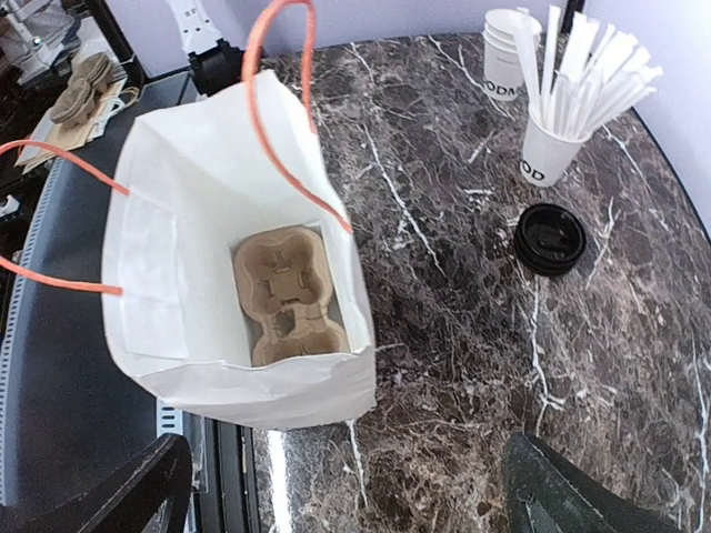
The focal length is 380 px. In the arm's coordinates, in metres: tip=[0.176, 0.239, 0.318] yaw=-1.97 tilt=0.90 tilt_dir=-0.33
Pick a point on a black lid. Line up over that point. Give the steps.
Black lid: at (549, 239)
Spot straight below the gripper: (374, 445)
Gap right in the picture ≈ 0.224 m
Gap up in the picture ≈ 0.219 m
Picture right, in the arm's axes = (cos(yaw), sin(yaw)) = (cos(-1.97), sin(-1.97)) = (-0.389, -0.921)
Picture up, in the arm's axes = (-sin(yaw), cos(yaw)) = (0.921, -0.389)
Move = gap right * picture right + gap up * picture up = 0.224 * (-0.389, -0.921) + 0.219 * (0.921, -0.389) = (0.115, -0.291) m
New position = tip + move = (0.176, 0.239) + (0.115, -0.291) = (0.291, -0.052) m
Length of the move = sqrt(0.115^2 + (-0.291)^2) = 0.313 m
Lined up to begin with (within 0.02 m)? 0.313 >= 0.02, so no
